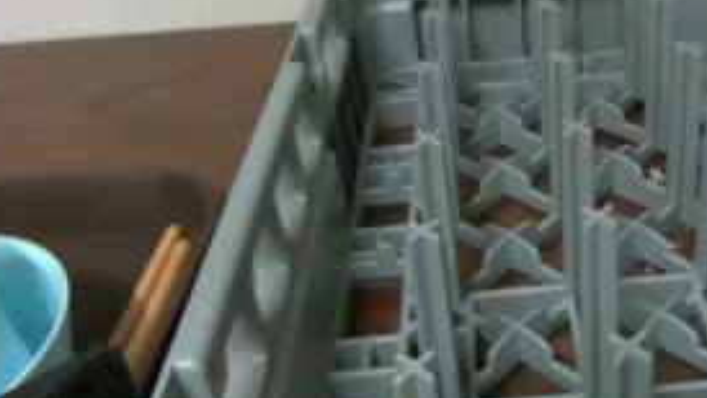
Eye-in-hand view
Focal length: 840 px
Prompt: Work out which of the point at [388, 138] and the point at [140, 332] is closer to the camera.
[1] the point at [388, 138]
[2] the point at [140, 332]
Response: [2]

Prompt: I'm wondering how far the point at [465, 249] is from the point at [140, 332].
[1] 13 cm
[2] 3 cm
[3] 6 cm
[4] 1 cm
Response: [1]

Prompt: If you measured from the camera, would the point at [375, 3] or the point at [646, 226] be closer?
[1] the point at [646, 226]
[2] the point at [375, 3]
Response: [1]

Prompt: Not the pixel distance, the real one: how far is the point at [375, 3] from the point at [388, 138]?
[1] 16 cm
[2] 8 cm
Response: [2]

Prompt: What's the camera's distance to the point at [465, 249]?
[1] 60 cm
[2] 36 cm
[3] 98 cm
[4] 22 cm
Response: [2]

